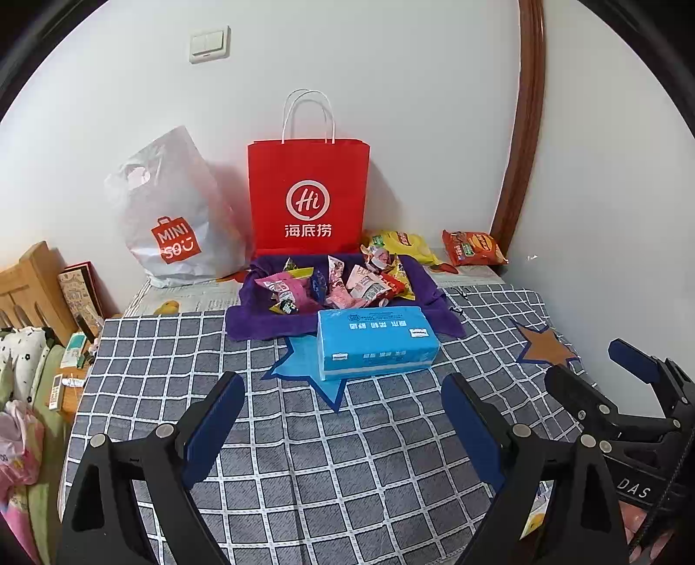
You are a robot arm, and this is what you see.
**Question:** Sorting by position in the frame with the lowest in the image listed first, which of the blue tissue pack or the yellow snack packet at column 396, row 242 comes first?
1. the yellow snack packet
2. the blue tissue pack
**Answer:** 2.

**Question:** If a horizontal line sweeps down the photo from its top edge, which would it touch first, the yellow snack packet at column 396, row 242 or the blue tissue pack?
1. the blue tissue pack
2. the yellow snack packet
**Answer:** 2.

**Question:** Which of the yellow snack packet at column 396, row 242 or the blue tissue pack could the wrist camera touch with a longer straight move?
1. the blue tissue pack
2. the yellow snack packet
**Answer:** 2.

